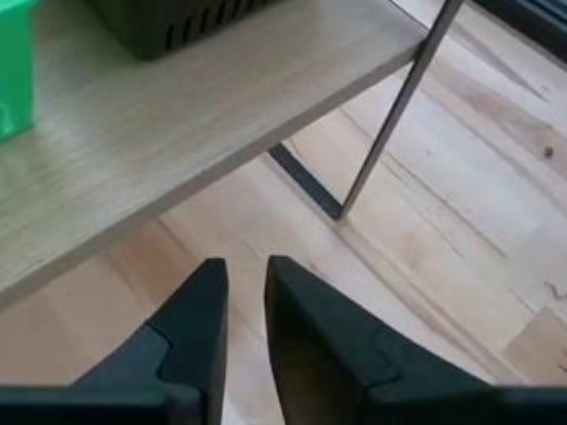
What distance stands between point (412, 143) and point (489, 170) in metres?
0.054

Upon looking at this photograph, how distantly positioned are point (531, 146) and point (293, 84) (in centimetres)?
27.9

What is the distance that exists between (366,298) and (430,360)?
0.265 metres

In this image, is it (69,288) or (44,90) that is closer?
(44,90)

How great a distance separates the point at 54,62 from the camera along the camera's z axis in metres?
0.181

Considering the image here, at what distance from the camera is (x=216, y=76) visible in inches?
7.46

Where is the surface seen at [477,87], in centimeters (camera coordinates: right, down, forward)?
(14.6, -9.6, 43.5)

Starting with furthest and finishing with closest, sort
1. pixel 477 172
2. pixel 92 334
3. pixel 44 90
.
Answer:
1. pixel 477 172
2. pixel 92 334
3. pixel 44 90

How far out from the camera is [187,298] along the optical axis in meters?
0.084

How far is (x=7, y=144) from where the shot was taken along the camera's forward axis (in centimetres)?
16.0

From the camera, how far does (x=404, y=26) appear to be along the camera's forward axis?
0.715 feet

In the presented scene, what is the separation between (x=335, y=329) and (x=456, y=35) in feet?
1.433

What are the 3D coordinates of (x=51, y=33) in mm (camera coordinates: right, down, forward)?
(-87, -67, 188)

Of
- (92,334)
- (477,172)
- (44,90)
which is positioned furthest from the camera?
(477,172)

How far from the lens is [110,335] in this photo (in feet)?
0.953

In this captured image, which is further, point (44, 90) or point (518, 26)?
point (518, 26)

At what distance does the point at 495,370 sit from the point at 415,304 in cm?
5.3

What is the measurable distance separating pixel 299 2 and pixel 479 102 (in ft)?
0.835

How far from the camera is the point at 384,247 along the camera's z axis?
351mm

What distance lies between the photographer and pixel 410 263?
0.348 m

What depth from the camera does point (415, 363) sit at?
68 mm

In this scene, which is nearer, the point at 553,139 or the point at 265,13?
the point at 265,13

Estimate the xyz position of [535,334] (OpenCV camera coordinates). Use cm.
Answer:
(14.3, 7.0, 34.1)
